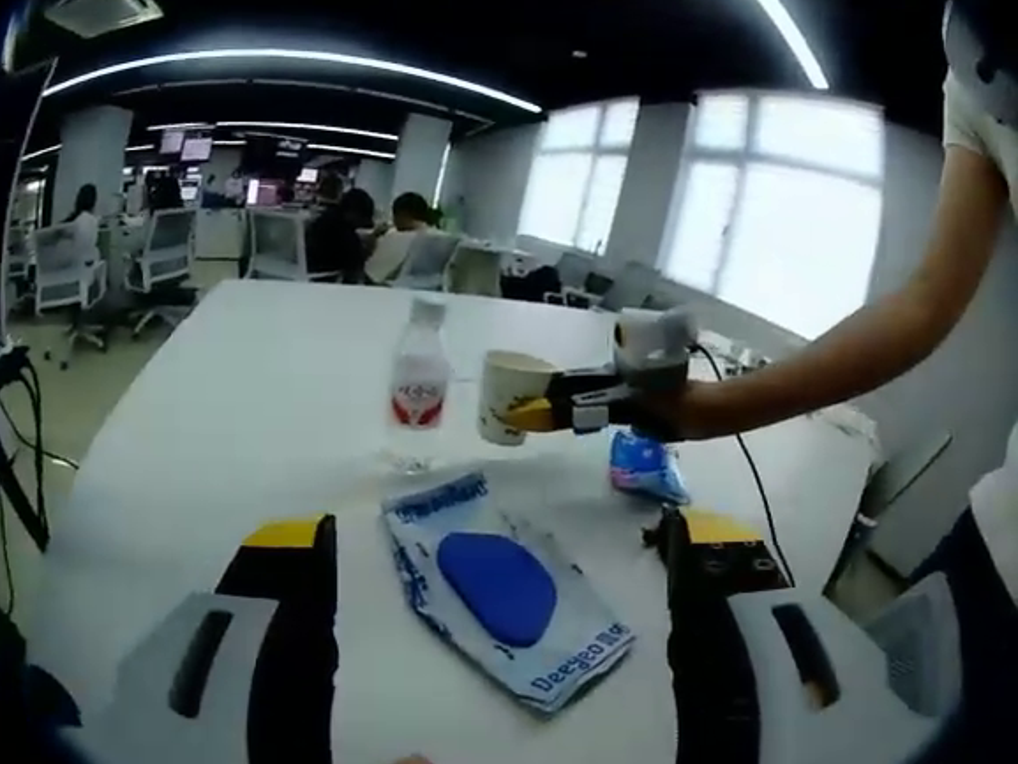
Let's figure out how wide the bottle @ [419, 382] is. -> 4.9 cm
What distance is the small blue wrapper @ [650, 464] from the camera at? -> 43.0 cm
Which is nearer to us in this shot, the cup @ [507, 397] or the desk @ [260, 382]? -> The cup
Measure the straight-line distance from the desk @ [260, 382] to the small blue wrapper @ [650, 464]. -> 52.8 cm
